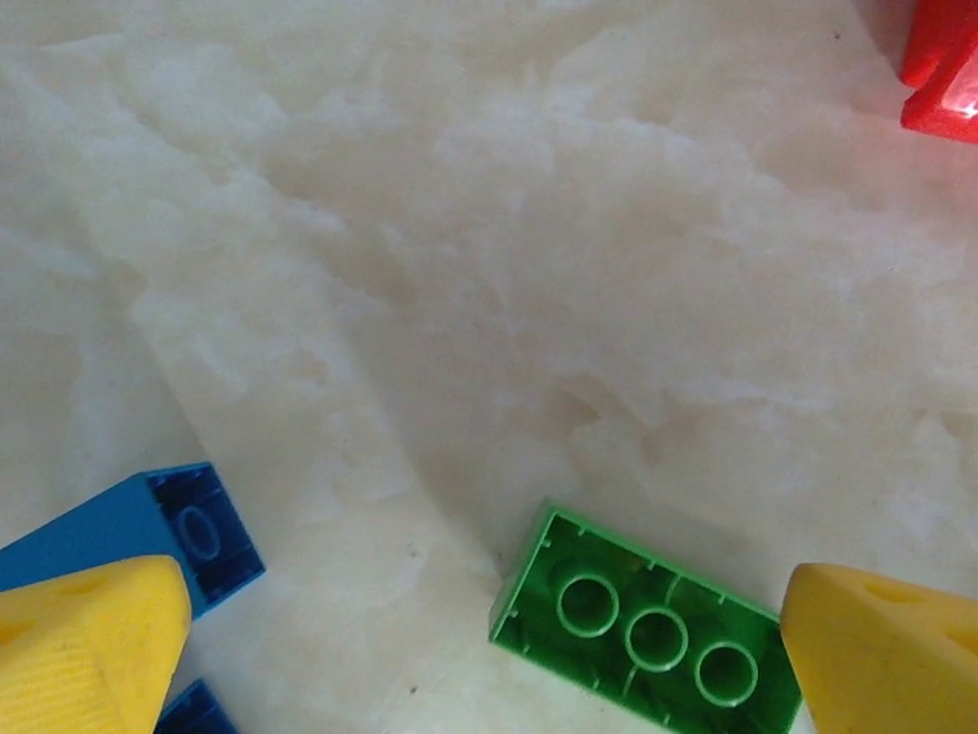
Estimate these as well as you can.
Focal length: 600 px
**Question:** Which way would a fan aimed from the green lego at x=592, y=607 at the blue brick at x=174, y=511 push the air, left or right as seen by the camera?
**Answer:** left

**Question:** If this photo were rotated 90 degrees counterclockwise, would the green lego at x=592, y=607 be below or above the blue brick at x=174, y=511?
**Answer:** above

